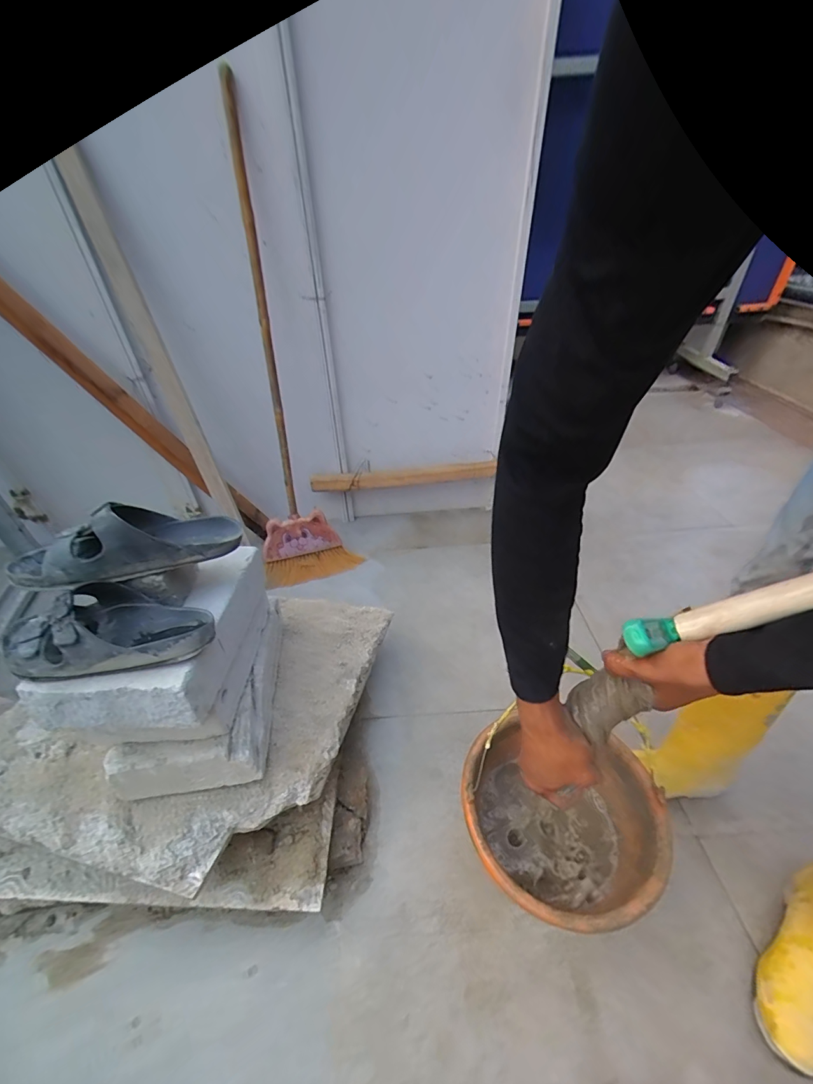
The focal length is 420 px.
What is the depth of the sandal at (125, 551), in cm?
52.5
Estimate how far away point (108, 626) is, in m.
0.455
